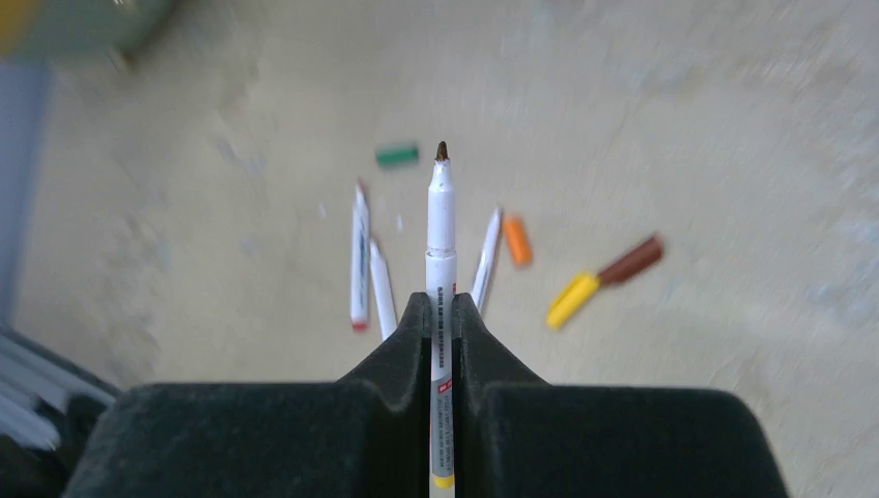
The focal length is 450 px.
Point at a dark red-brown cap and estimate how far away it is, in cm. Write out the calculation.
Position in the image: (645, 254)
Opposite edges: (601, 283), (663, 242)
Size in pixels = sqrt((663 - 601)^2 + (283 - 242)^2) = 74 px
True size: about 4.2 cm
Depth = focal length * true size / size in pixels = 450 * 4.2 / 74 = 25.5 cm
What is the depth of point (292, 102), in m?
0.376
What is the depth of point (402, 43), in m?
0.339
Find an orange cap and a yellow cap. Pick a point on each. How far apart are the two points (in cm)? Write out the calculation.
Orange cap: pixel (514, 228), depth: about 29.5 cm
Yellow cap: pixel (580, 289), depth: about 27.7 cm
Difference in the image plane: about 5.5 cm
Depth difference = 29.5 - 27.7 = 1.8 cm
Straight-line distance = sqrt(difference in the image plane^2 + depth difference^2) = sqrt(5.5^2 + 1.8^2) = 5.8 cm
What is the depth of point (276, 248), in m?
0.377
